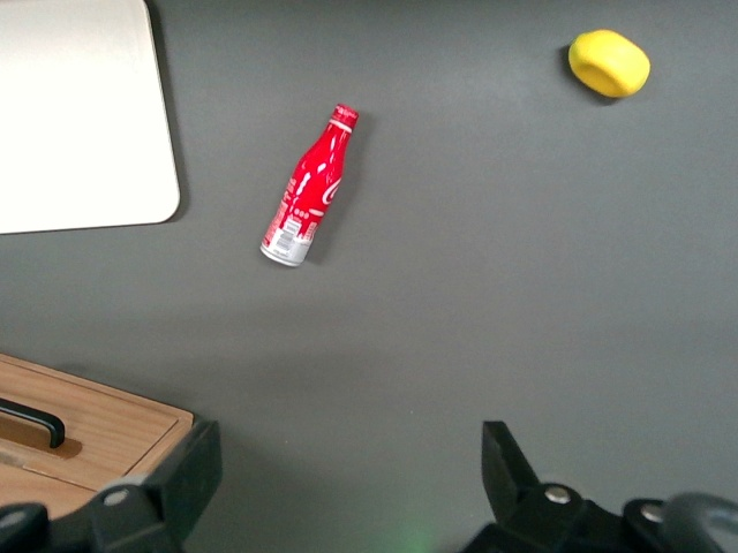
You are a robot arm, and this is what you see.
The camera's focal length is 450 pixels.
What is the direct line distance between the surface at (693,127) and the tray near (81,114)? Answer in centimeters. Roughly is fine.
71 centimeters.
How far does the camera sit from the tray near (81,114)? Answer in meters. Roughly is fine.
0.53 meters.
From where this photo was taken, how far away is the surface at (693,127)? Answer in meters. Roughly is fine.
0.49 meters.
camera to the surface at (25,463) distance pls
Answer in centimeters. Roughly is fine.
45 centimeters.
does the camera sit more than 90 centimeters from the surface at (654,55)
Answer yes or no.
No.
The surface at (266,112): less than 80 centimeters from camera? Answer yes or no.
Yes.
